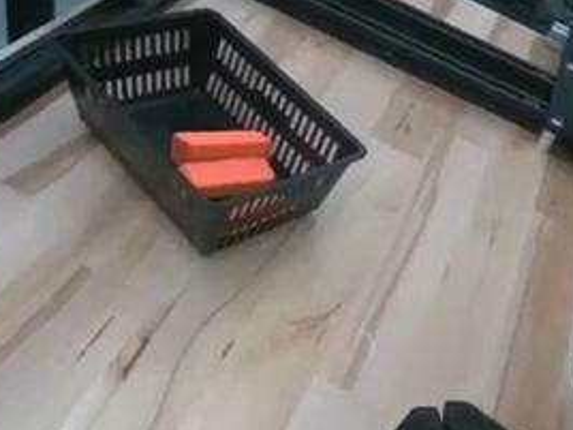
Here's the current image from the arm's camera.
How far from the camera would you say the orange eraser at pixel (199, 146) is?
Roughly 40.4 centimetres.
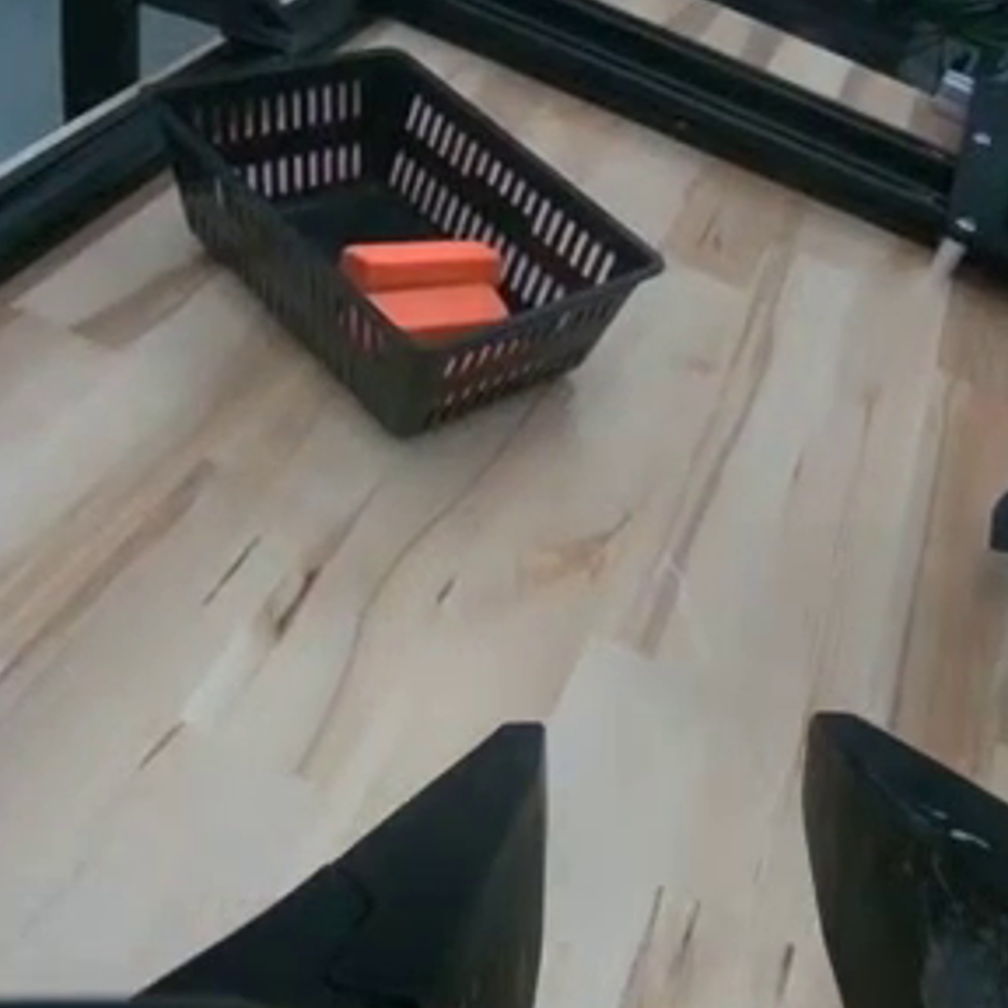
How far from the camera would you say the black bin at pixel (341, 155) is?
Roughly 45.1 centimetres.
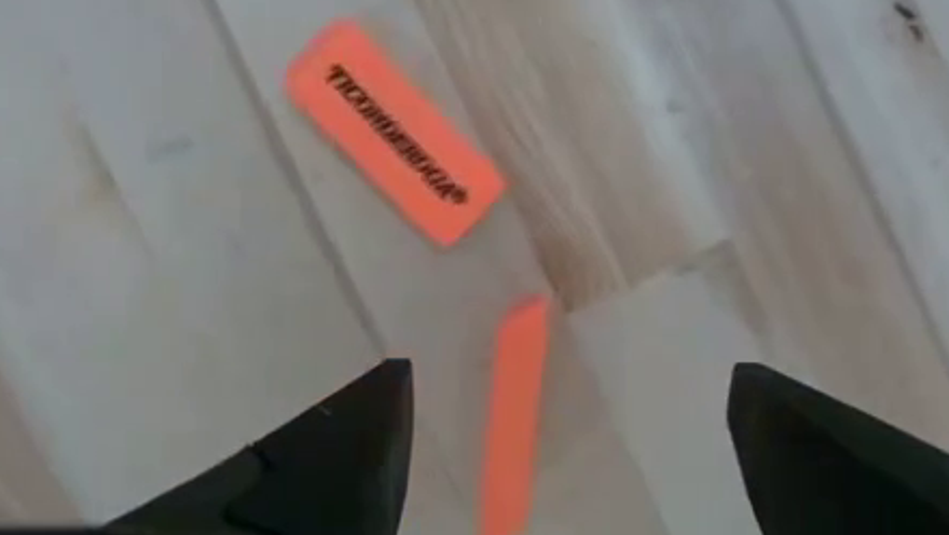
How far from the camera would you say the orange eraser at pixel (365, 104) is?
Roughly 15.9 centimetres.
